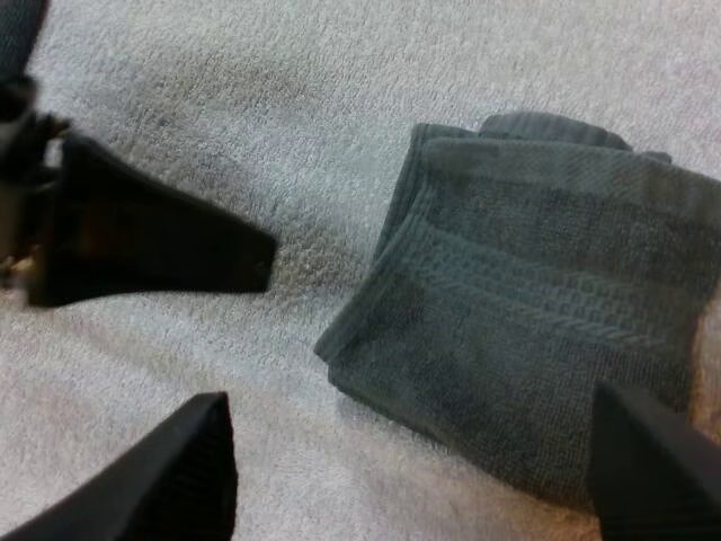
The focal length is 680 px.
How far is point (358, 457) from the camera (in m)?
0.32
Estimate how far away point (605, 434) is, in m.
0.11
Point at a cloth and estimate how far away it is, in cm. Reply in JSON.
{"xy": [274, 109], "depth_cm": 38.5}
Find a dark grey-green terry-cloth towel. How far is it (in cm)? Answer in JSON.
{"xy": [546, 264], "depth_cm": 30.2}
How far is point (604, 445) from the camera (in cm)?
11.1
